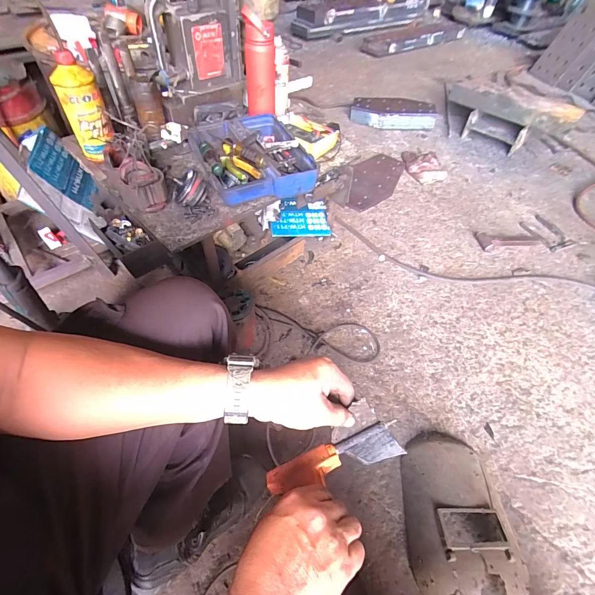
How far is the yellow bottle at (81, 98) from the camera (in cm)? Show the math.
Edge pixels: (54, 52), (104, 160)
True span ≈ 26.6 cm
Span in pixels = sqrt((104 - 54)^2 + (160 - 52)^2) = 119 px
Focal length ≈ 340 px
Depth = focal length * true span / span in pixels = 340 * 26.6 / 119 = 76.0 cm
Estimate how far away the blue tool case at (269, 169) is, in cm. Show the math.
Edge pixels: (199, 162), (316, 162)
True span ≈ 28.1 cm
Span in pixels = 316 - 199 = 117 px
Depth = focal length * true span / span in pixels = 340 * 28.1 / 117 = 81.7 cm
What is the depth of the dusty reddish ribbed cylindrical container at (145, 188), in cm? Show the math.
Edge pixels: (127, 158), (163, 208)
True span ≈ 13.3 cm
Span in pixels = sqrt((163 - 127)^2 + (208 - 158)^2) = 62 px
Depth = focal length * true span / span in pixels = 340 * 13.3 / 62 = 72.9 cm
